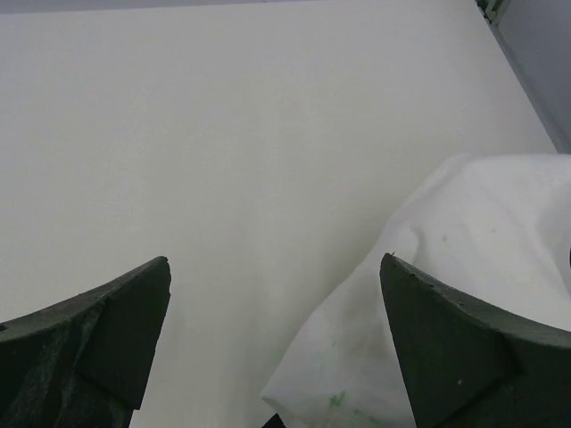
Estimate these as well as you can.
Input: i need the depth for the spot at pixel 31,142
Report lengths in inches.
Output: About 13.9in.
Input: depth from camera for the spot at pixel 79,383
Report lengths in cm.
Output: About 8.0cm.
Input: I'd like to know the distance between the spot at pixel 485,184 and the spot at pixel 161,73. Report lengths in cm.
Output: About 37.4cm.
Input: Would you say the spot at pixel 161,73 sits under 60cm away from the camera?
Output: Yes.
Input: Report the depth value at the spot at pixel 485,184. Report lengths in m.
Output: About 0.169m.
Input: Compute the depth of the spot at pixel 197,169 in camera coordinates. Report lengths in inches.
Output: About 12.9in.
